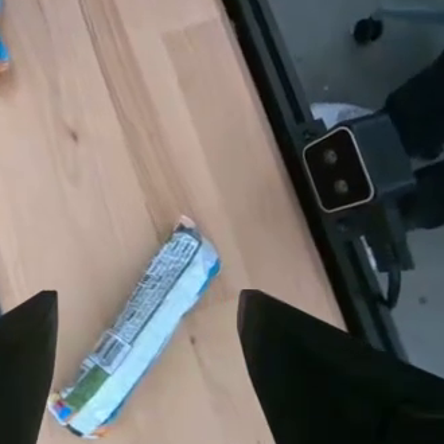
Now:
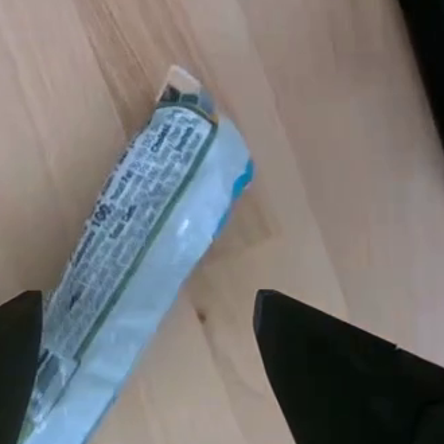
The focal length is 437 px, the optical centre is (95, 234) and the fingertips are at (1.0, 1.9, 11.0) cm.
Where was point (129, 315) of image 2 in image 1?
[157, 326]
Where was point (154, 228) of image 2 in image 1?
[170, 286]
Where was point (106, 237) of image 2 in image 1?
[148, 289]
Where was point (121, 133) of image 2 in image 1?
[156, 242]
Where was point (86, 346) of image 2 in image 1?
[136, 338]
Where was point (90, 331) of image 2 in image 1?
[138, 331]
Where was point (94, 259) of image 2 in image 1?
[141, 298]
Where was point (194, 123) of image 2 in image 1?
[190, 240]
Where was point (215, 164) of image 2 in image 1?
[200, 260]
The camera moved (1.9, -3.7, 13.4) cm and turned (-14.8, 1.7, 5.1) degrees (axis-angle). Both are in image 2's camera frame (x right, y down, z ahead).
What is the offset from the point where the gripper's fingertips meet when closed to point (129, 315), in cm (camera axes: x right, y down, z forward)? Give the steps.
In image 1: (157, 326)
Lens distortion: small
With the camera's turn undone = (157, 326) rotated by (14.8, -1.7, -5.1) degrees = (146, 207)
Disparity in y = 207 - 315 = -108 px
Pixels from centre = 207 - 234 = -27 px
Depth = (focal length * move down - pixels from centre * move ahead) / disparity = (437 * (-3.7) - (-27) * 13.4) / (-108) = (-1616.9 - (-361.8)) / (-108) = -1255.1 / (-108) = 11.6 cm
Right of the camera = (x - centre x) * depth / focal length = (129 - 95) * 11.6 / 437 = 0.9 cm
Down from the camera = (y - centre y) * depth / focal length = (315 - 234) * 11.6 / 437 = 2.2 cm
Offset = (right, down, depth) - fingertips = (0.9, 2.2, 11.6) - (1.0, 1.9, 11.0) = (-0.1, 0.3, 0.6) cm
Between the fingers? maybe
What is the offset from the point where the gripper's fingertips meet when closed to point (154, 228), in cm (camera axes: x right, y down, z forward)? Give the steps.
In image 1: (170, 286)
Lens distortion: small
With the camera's turn undone = (170, 286) rotated by (14.8, -1.7, -5.1) degrees = (156, 166)
Disparity in y = 166 - 228 = -62 px
Pixels from centre = 166 - 234 = -68 px
Depth = (focal length * move down - pixels from centre * move ahead) / disparity = (437 * (-3.7) - (-68) * 13.4) / (-62) = (-1616.9 - (-911.2)) / (-62) = -705.7 / (-62) = 11.4 cm
Right of the camera = (x - centre x) * depth / focal length = (154 - 95) * 11.4 / 437 = 1.5 cm
Down from the camera = (y - centre y) * depth / focal length = (228 - 234) * 11.4 / 437 = -0.2 cm
Offset = (right, down, depth) - fingertips = (1.5, -0.2, 11.4) - (1.0, 1.9, 11.0) = (0.5, -2.1, 0.4) cm
Between the fingers? maybe
